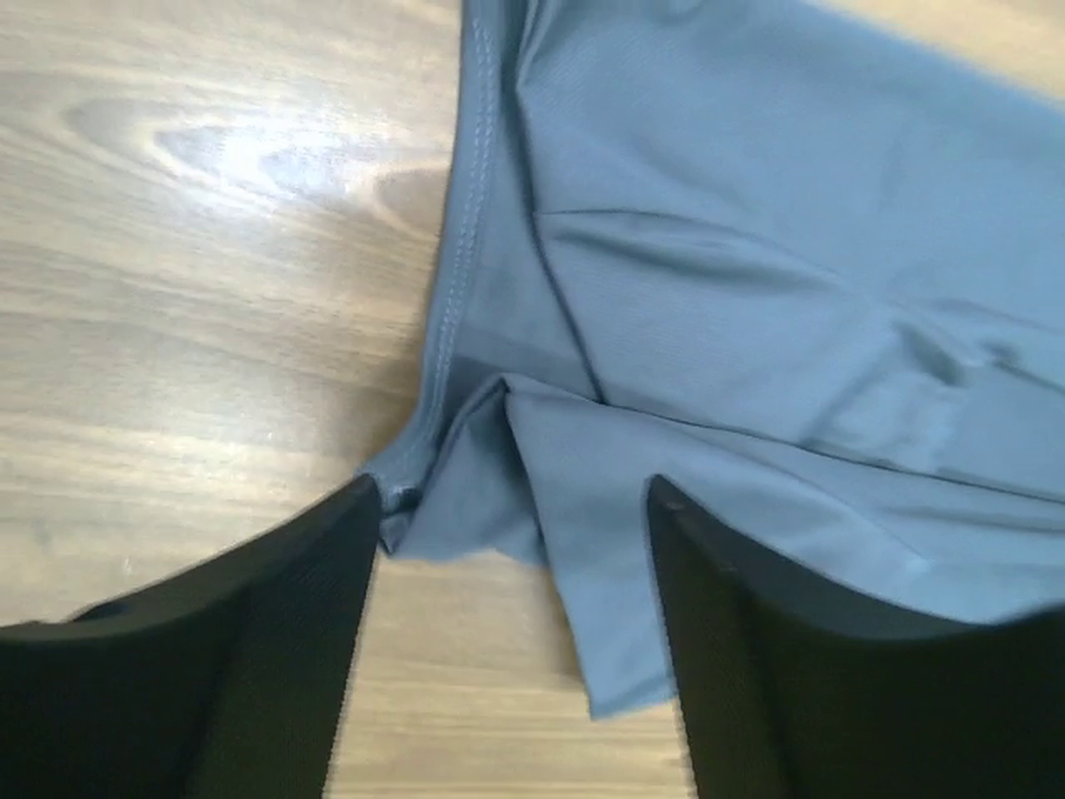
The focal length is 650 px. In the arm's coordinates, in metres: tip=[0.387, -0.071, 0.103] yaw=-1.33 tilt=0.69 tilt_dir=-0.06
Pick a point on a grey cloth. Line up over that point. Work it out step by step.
Grey cloth: pixel (751, 250)
Spot straight below the gripper: (465, 416)
Gap right in the image ≈ 0.105 m
Gap up in the image ≈ 0.055 m
Image right, in the arm's axes = (cos(yaw), sin(yaw)) = (cos(-1.33), sin(-1.33)) = (0.238, -0.971)
Image up, in the arm's axes = (-sin(yaw), cos(yaw)) = (0.971, 0.238)
Move = gap right × image right + gap up × image up = 0.105 × (0.238, -0.971) + 0.055 × (0.971, 0.238) = (0.078, -0.089) m
Goal = tip + move = (0.387, -0.071) + (0.078, -0.089) = (0.465, -0.160) m
Distance to move = √(0.078² + (-0.089)²) = 0.118 m
Lined up already (within 0.02 m)? 0.118 ≥ 0.02, so no
